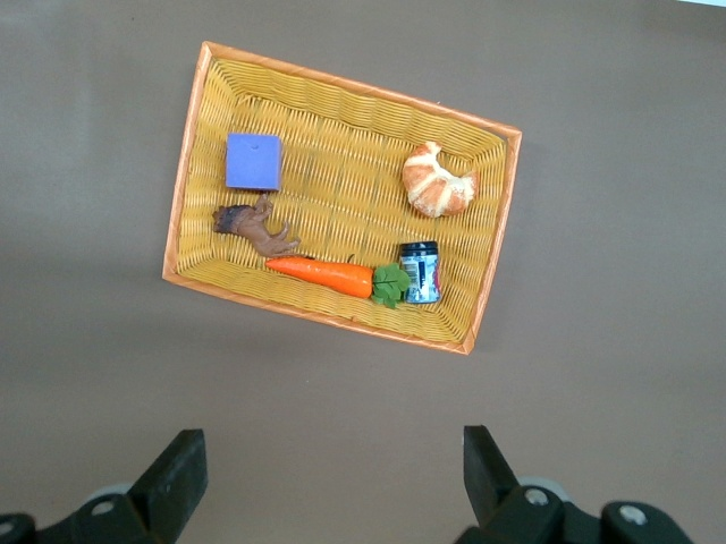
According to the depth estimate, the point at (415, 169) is 21.8 inches from the camera.
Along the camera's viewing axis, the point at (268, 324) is 23.6 inches out.
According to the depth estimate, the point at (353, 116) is 22.0 inches from the camera.
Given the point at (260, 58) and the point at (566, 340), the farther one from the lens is the point at (566, 340).
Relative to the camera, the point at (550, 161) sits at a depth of 23.7 inches.
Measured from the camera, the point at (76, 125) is 22.2 inches away.
